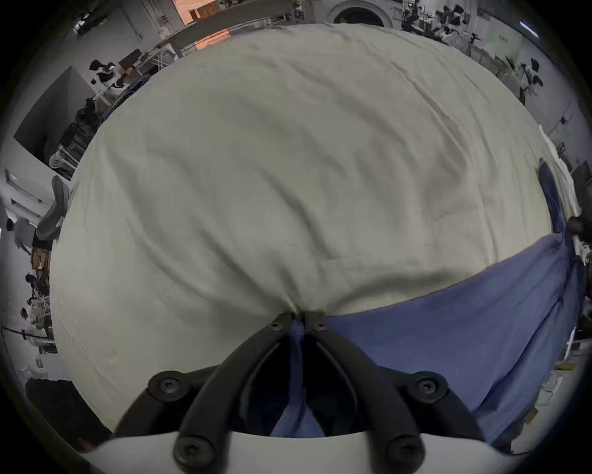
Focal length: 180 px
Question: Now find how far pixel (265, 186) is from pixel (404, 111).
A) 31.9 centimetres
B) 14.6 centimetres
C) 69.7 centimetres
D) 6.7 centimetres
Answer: B) 14.6 centimetres

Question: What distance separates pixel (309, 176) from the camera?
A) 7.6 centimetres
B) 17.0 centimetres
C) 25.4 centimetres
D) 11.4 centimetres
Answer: D) 11.4 centimetres

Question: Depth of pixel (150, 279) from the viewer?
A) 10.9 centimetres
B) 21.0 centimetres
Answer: A) 10.9 centimetres

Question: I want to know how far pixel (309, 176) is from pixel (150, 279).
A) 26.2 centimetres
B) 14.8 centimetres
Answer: B) 14.8 centimetres

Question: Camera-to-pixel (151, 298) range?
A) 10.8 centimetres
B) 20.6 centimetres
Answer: A) 10.8 centimetres

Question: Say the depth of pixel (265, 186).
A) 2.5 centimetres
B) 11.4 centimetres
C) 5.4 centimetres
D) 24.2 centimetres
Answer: B) 11.4 centimetres

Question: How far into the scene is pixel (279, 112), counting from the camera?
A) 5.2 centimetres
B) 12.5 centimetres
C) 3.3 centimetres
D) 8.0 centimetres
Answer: B) 12.5 centimetres

